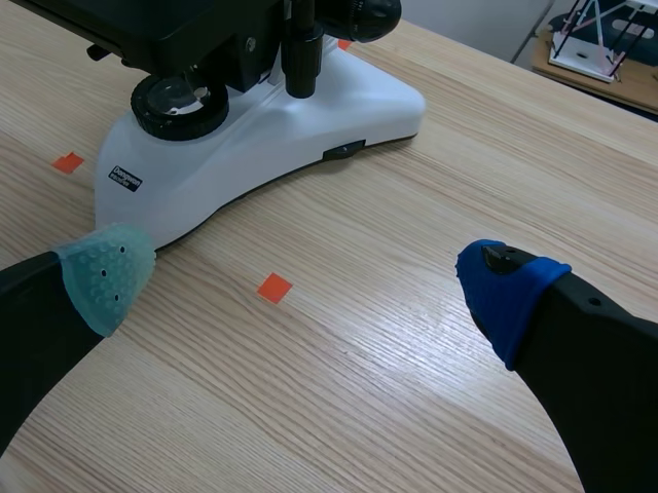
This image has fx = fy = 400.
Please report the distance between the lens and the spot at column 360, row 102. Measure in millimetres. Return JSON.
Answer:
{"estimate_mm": 343}
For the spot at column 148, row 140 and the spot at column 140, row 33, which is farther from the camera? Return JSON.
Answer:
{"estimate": "spot at column 148, row 140"}
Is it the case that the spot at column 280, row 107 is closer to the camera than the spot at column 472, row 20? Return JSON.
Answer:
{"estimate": true}
